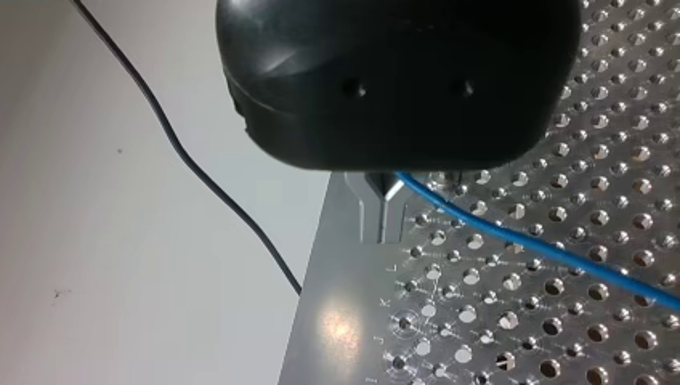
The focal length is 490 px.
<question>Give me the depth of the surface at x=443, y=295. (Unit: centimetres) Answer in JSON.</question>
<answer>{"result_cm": 25.9}</answer>
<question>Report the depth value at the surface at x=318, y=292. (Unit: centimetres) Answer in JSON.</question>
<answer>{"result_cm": 27.6}</answer>
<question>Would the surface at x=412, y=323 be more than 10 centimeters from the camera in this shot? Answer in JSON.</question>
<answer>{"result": true}</answer>
